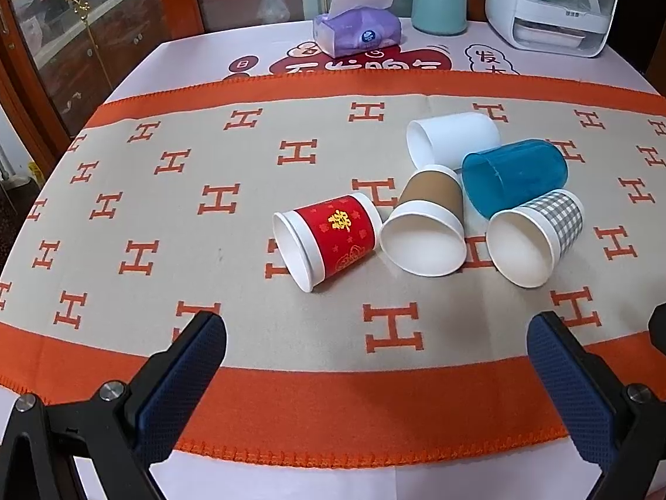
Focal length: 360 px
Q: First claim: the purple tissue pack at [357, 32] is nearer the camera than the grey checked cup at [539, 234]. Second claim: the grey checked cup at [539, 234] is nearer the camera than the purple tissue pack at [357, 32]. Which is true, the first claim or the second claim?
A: the second claim
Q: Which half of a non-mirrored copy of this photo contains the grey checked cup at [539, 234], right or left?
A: right
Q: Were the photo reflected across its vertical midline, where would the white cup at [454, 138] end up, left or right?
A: left
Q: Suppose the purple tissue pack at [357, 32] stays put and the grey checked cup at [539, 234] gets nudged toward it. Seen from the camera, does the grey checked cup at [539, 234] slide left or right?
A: left
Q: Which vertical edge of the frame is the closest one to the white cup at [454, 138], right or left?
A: right
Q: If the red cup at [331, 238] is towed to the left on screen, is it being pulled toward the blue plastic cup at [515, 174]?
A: no
